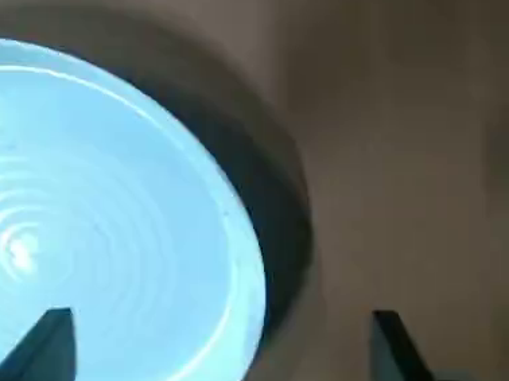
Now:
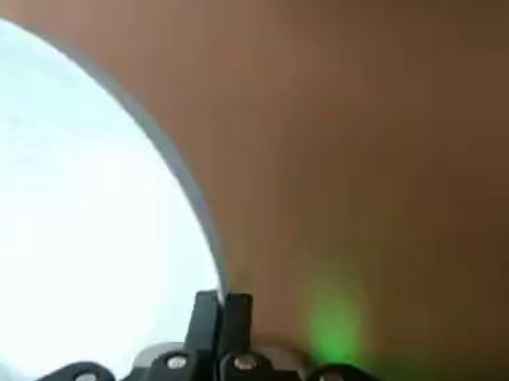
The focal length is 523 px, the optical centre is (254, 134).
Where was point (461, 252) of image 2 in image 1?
out of view
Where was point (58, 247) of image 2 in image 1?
out of view
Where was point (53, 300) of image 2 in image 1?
out of view
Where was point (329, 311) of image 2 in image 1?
out of view
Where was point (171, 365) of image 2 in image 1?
on the gripper
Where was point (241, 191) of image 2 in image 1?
out of view
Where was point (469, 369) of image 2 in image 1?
out of view
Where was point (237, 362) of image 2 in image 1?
on the gripper
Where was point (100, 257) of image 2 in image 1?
out of view
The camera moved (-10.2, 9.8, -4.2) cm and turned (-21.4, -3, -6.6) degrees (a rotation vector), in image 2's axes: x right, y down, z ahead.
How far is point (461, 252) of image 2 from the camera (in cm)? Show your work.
In image 1: out of view, so can't triangulate
Depth ~ 43.4 cm
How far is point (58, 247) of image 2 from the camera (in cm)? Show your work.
In image 1: out of view, so can't triangulate
Depth ~ 18.9 cm
